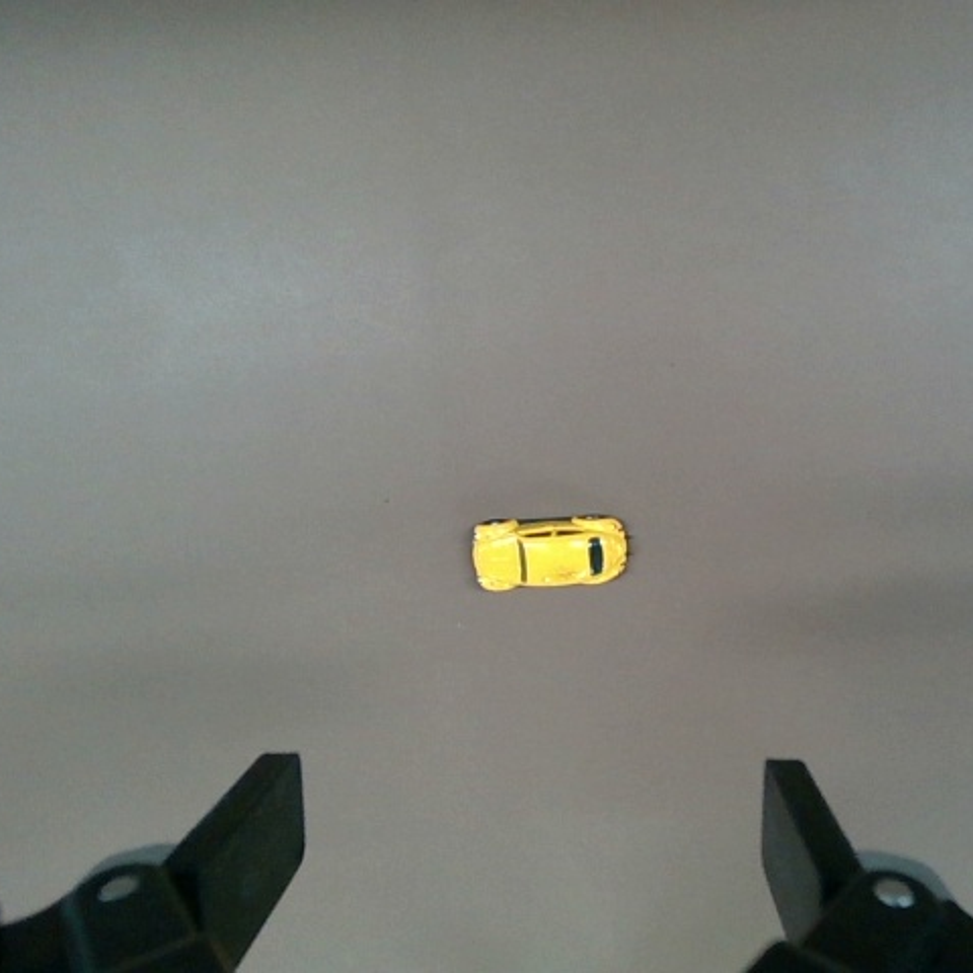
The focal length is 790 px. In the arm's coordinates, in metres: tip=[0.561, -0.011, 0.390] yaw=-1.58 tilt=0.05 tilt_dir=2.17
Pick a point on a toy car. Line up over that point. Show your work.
Toy car: at (552, 552)
Going straight down, the gripper lands at: (592, 495)
Error right in the picture ≈ -0.026 m
Error up in the picture ≈ -0.033 m
Picture right, in the arm's axes = (cos(yaw), sin(yaw)) = (cos(-1.58), sin(-1.58)) = (-0.009, -1.000)
Picture up, in the arm's axes = (-sin(yaw), cos(yaw)) = (1.000, -0.009)
Move = error right × picture right + error up × picture up = -0.026 × (-0.009, -1.000) + (-0.033) × (1.000, -0.009) = (-0.033, 0.026) m
Target = tip + move = (0.561, -0.011) + (-0.033, 0.026) = (0.528, 0.015) m
Length of the move = √((-0.033)² + 0.026²) = 0.042 m
Lined up already (within 0.02 m)? 0.042 ≥ 0.02, so no
